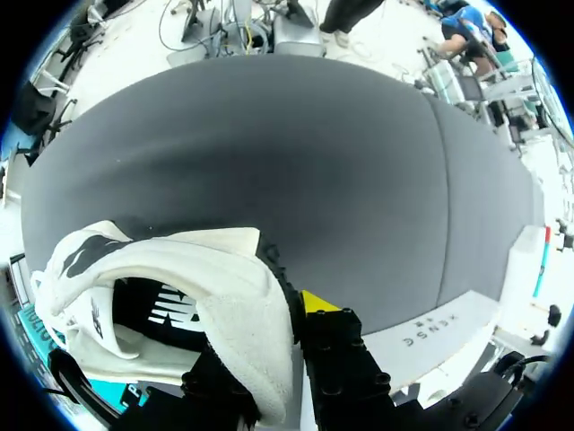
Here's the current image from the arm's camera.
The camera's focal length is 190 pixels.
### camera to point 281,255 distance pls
0.187 metres.

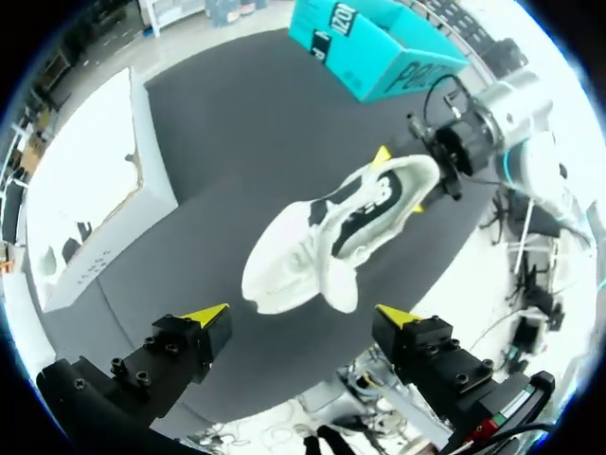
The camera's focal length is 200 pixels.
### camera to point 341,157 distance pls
0.304 metres.

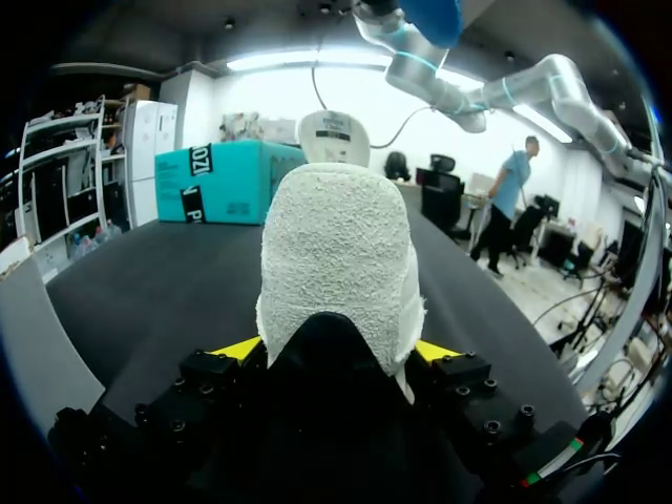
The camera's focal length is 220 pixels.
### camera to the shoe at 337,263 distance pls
0.082 metres.

